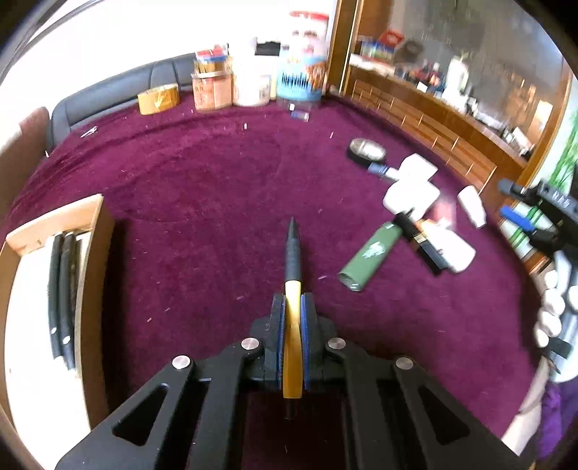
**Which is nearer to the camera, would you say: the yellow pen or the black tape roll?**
yellow pen

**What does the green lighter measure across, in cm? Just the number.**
2.1

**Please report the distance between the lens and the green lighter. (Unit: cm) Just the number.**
16.8

